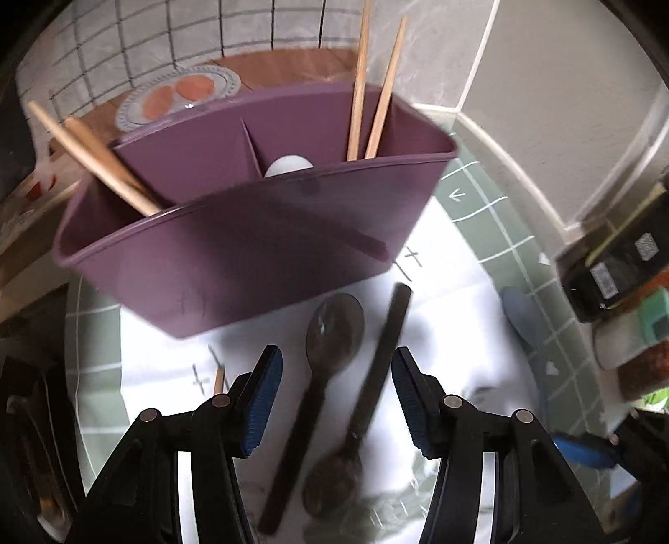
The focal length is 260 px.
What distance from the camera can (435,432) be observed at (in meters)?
0.06

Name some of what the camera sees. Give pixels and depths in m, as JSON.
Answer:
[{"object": "purple plastic utensil box", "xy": [251, 234], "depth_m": 0.092}, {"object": "white printed mat", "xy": [451, 334], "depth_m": 0.167}]

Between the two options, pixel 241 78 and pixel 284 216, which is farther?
pixel 241 78

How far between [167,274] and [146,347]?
0.299ft

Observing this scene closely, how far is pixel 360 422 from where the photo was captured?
0.14 m

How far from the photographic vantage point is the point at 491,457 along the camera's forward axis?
0.12 meters

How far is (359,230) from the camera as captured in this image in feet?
0.40

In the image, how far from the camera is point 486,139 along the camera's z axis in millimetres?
222

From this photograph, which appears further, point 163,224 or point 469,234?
point 469,234

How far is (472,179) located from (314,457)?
0.28 metres

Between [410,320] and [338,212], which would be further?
[410,320]

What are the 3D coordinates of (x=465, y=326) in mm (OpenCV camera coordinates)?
(96, 33, 171)

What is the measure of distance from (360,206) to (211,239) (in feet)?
0.20

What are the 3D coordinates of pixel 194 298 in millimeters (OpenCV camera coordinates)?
(-69, 8, 112)

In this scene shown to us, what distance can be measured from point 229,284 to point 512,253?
23.8cm

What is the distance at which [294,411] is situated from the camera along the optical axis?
0.14m

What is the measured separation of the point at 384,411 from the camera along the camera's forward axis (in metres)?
0.14

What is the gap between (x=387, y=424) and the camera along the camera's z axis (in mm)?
136
